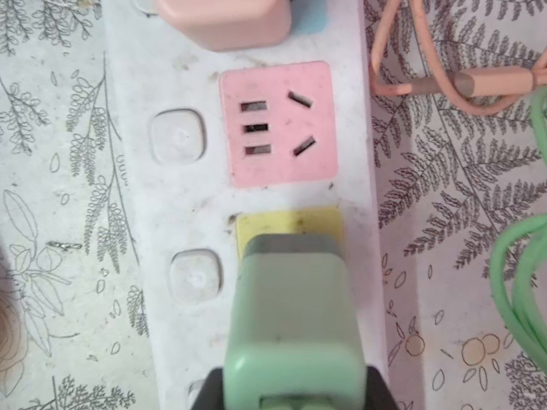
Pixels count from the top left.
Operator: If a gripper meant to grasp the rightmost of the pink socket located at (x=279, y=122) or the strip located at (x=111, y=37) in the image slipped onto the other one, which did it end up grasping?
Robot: the strip
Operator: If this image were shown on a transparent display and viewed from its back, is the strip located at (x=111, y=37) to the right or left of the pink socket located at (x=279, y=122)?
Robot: right
